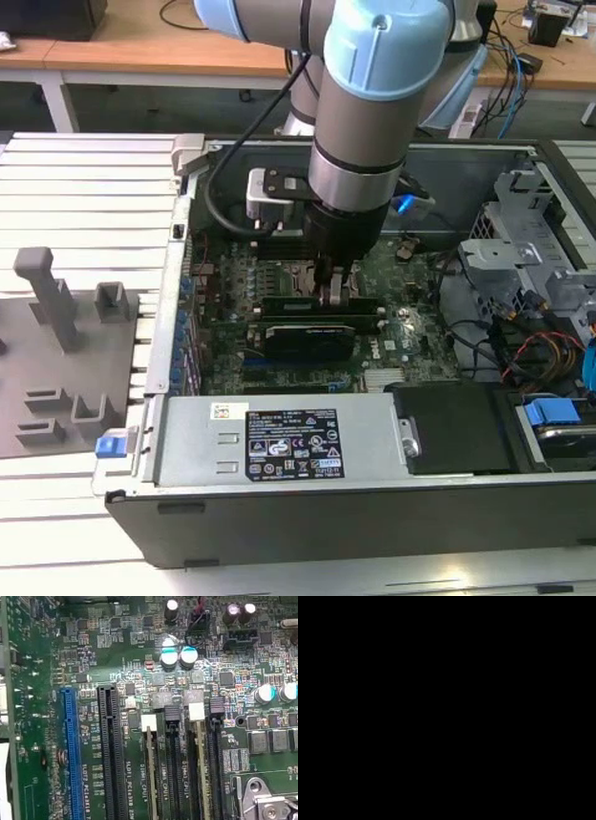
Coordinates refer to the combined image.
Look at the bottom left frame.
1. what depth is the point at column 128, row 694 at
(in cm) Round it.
18 centimeters
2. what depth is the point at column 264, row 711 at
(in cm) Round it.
18 centimeters
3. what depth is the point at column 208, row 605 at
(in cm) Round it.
19 centimeters
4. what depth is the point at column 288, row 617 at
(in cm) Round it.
19 centimeters
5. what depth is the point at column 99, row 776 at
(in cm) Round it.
18 centimeters
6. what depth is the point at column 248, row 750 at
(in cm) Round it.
18 centimeters
